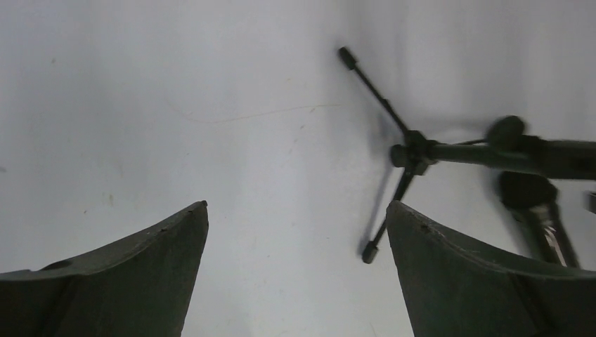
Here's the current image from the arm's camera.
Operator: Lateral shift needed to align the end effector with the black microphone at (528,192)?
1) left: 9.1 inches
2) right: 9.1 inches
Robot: 2)
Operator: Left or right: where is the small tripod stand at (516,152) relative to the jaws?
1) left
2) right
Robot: 2)
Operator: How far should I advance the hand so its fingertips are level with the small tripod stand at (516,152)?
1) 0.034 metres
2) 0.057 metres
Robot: 1)
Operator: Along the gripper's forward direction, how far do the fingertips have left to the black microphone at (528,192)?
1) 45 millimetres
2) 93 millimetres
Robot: 2)
